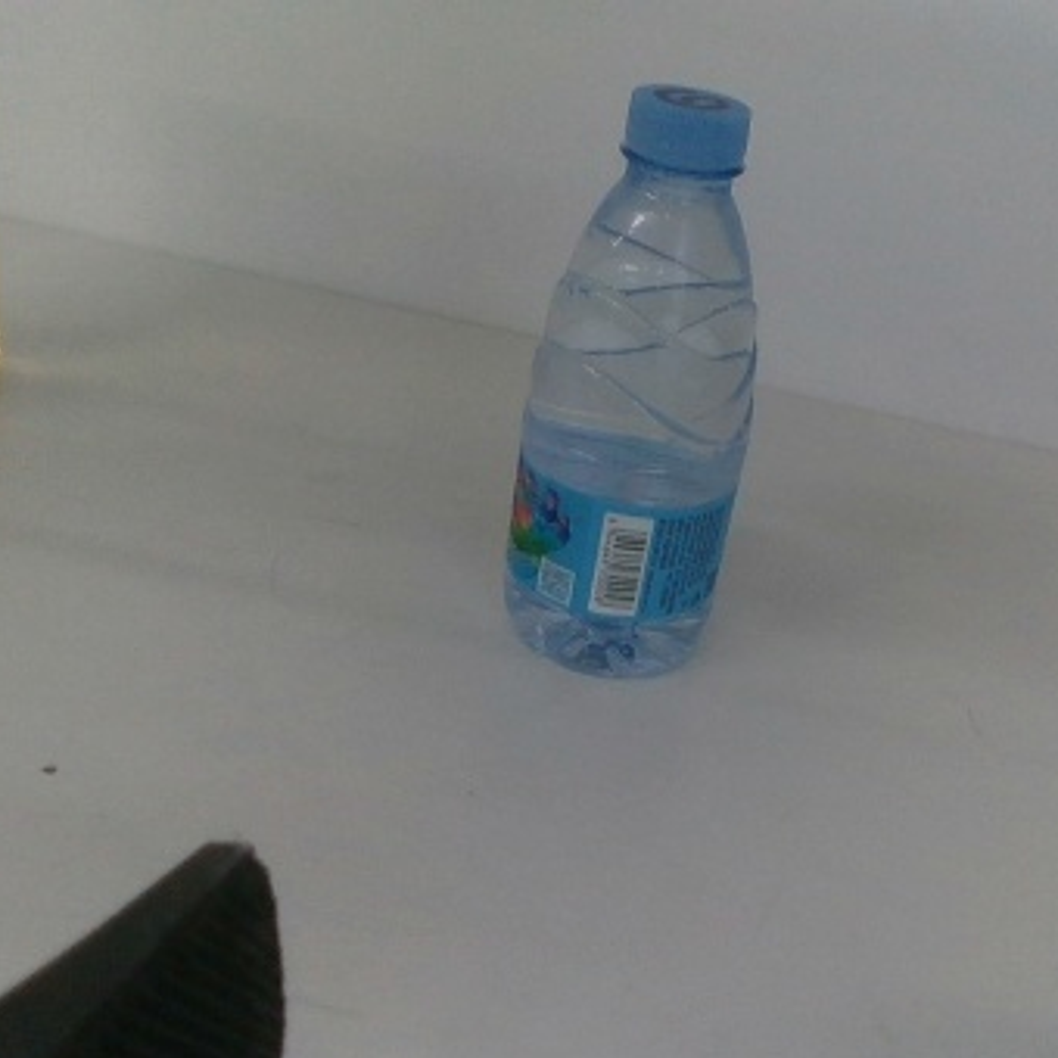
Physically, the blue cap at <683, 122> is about 3 centimetres in length.
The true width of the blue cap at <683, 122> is 2 centimetres.
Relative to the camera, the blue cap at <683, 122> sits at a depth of 35 centimetres.
